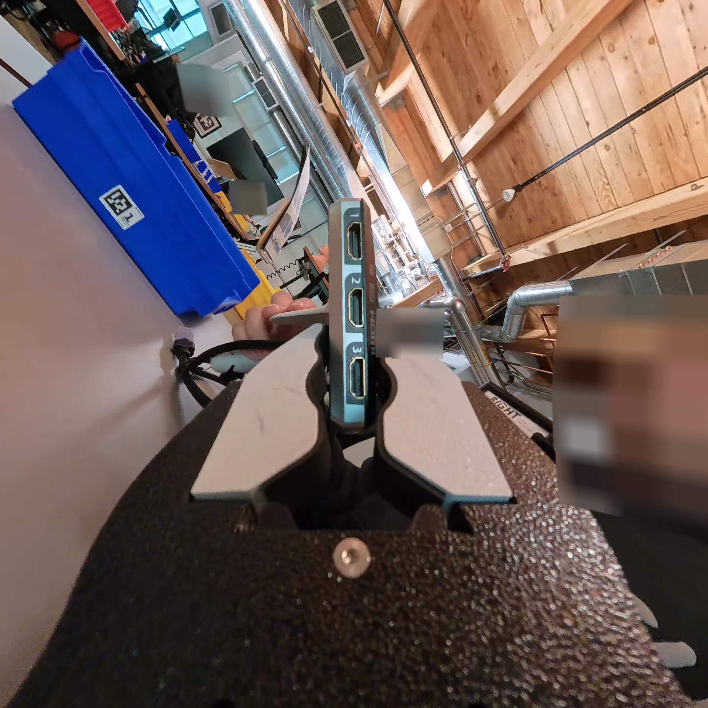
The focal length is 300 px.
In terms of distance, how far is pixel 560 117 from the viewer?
94.60 inches

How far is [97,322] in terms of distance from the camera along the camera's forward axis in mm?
240

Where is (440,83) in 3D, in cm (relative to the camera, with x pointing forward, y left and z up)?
(328.6, -95.7, 298.8)

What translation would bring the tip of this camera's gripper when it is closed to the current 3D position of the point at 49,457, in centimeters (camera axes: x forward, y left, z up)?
(0.6, 15.2, -6.2)

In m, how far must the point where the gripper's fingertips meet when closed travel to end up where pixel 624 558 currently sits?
0.334

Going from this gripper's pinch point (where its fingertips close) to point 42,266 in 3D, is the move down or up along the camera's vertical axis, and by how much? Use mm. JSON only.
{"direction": "up", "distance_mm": 54}

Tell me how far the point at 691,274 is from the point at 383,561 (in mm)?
2303

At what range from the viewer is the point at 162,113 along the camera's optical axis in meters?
2.965

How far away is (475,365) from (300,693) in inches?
169.75

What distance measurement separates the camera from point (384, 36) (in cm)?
357.1

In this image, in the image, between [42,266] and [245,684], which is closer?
[245,684]

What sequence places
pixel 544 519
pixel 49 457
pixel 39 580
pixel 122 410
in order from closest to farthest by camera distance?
pixel 544 519 → pixel 39 580 → pixel 49 457 → pixel 122 410

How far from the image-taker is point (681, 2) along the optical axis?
159.7cm

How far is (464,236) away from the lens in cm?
422.7

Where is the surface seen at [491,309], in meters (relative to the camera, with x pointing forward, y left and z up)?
(4.307, -1.992, 0.639)

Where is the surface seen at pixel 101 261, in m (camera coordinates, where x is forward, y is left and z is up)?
(0.299, 0.253, 0.092)

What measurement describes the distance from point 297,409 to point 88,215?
1.334 feet

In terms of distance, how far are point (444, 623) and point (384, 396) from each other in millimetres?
65

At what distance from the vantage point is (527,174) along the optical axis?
115.96 inches

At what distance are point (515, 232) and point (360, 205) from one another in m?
4.128

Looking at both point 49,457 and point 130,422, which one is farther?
point 130,422

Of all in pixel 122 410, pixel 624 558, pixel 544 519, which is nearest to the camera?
pixel 544 519

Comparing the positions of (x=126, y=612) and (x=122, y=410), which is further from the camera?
(x=122, y=410)

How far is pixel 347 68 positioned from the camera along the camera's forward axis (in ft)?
10.457

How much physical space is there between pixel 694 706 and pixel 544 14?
137.59 inches

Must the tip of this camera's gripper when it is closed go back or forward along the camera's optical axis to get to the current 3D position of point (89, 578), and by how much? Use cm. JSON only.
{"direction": "back", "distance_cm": 9.3}

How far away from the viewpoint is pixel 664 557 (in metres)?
0.261
